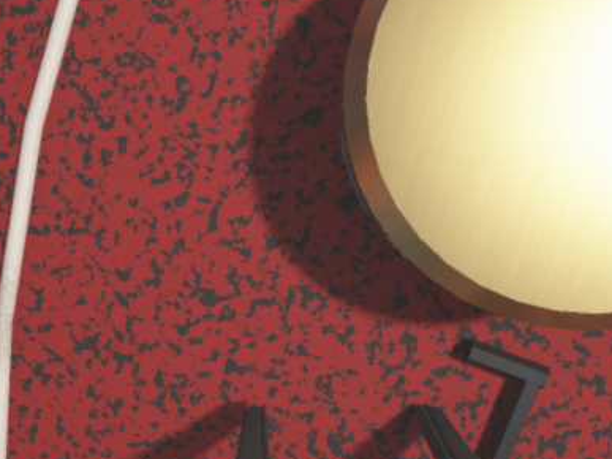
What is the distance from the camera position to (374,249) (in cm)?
13.9

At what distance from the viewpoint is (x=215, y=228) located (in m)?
0.140

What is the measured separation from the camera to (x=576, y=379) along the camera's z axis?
14.0 centimetres

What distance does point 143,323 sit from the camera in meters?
0.142

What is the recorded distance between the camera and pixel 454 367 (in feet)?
0.461

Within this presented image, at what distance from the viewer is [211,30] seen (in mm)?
137

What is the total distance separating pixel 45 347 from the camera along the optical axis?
0.472ft
